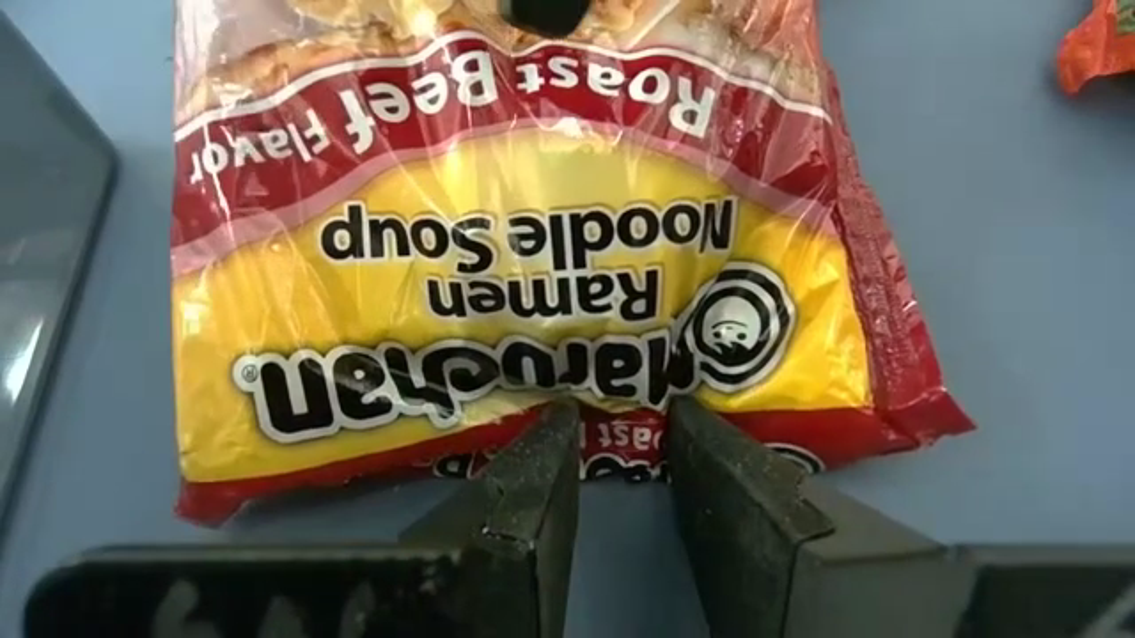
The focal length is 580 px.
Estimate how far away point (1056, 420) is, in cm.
10.3
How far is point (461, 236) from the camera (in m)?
0.087
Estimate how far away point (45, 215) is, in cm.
13.5
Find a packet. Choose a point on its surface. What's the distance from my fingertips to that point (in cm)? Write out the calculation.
Where the fingertips would meet: at (625, 425), depth ≈ 11.0 cm
Packet: at (506, 220), depth ≈ 8.6 cm
Forward = object depth - fingertip depth = 8.6 - 11.0 = -2.4 cm
Right of the fingertips ≈ -2.0 cm
Down from the fingertips ≈ -3.5 cm
Straight-line distance = sqrt(forward^2 + right^2 + down^2) = sqrt((-2.4)^2 + (-2.0)^2 + (-3.5)^2) = 4.7 cm
